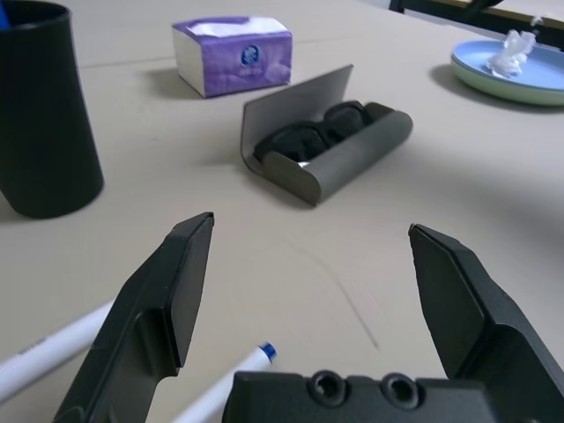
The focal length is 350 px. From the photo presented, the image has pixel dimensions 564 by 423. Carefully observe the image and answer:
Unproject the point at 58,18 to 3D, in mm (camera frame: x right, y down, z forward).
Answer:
(-121, -106, 186)

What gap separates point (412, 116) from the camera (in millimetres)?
404

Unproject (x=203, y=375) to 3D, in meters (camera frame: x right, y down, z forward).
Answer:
(-0.038, 0.080, 0.170)

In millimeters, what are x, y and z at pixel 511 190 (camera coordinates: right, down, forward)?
(204, -20, 302)

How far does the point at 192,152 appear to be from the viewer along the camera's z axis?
320mm

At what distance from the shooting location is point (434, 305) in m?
0.105

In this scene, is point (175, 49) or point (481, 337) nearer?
point (481, 337)

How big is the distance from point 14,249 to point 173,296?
0.667ft

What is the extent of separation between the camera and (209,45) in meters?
0.367

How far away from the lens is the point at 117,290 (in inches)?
8.04

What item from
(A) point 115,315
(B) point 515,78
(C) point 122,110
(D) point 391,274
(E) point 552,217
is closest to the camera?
(A) point 115,315

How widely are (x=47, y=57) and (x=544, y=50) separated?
672 mm

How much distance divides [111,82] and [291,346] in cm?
40.0

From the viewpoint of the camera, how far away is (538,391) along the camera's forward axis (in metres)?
0.068

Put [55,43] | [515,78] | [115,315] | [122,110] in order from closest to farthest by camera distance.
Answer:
[115,315] → [55,43] → [122,110] → [515,78]

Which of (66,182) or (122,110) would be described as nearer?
(66,182)

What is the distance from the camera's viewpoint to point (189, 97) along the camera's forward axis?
406 millimetres

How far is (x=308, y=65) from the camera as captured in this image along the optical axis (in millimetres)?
516

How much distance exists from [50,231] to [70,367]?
0.355ft

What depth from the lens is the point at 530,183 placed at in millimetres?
311

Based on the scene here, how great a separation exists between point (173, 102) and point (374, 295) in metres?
0.311

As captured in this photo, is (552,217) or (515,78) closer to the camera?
(552,217)
